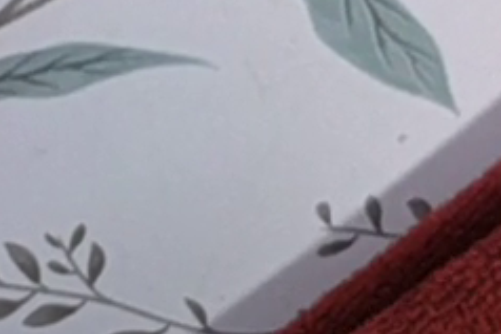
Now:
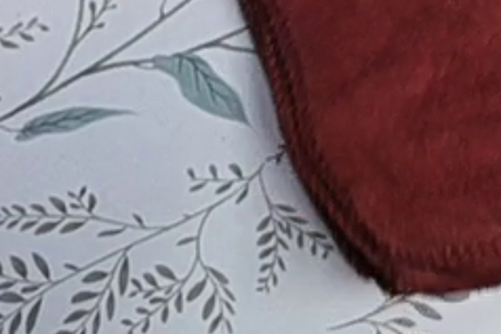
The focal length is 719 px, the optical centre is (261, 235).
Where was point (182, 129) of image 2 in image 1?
[309, 108]
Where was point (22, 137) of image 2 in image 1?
out of view
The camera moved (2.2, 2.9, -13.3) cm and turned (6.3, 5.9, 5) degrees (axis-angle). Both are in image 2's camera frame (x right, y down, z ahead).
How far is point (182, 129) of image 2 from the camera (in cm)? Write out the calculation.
Same point in image 1: (309, 108)
Lens distortion: small
Without the rotation = (309, 108) rotated by (-6.3, -5.9, -5) degrees = (227, 188)
Disparity in y = 188 - 129 = 59 px
Pixels from centre = 188 - 235 = -47 px
Depth = (focal length · move down - pixels from centre · move ahead) / disparity = (719 · 2.9 - (-47) · (-13.3)) / 59 = (2085.1 - 625.1) / 59 = 1460 / 59 = 24.7 cm
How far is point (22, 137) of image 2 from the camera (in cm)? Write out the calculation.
Same point in image 1: out of view, so can't triangulate
Estimated depth ≈ 23.6 cm
